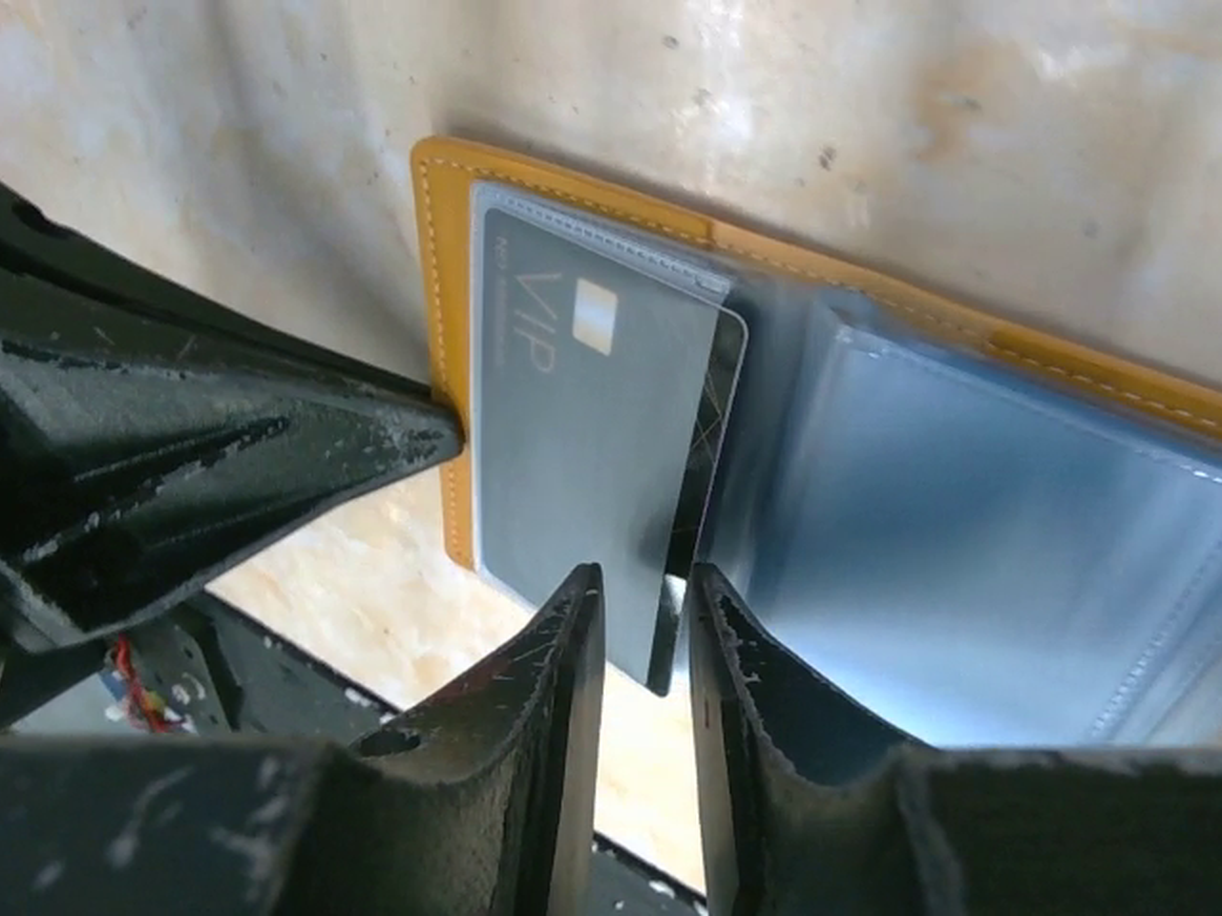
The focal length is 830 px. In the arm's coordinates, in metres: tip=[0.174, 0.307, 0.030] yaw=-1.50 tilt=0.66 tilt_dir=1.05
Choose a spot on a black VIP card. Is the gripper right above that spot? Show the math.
Black VIP card: pixel (610, 352)
Spot straight below the gripper: (660, 564)
Gap right in the picture ≈ -0.010 m
Gap up in the picture ≈ 0.039 m
Picture right, in the arm's axes = (cos(yaw), sin(yaw)) = (cos(-1.50), sin(-1.50)) = (0.071, -0.997)
Picture up, in the arm's axes = (-sin(yaw), cos(yaw)) = (0.997, 0.071)
Move = gap right · picture right + gap up · picture up = -0.010 · (0.071, -0.997) + 0.039 · (0.997, 0.071) = (0.038, 0.013) m
Goal = tip + move = (0.174, 0.307) + (0.038, 0.013) = (0.212, 0.320) m
Length of the move = √(0.038² + 0.013²) = 0.040 m
Lined up (within 0.02 m)? 0.040 ≥ 0.02, so no
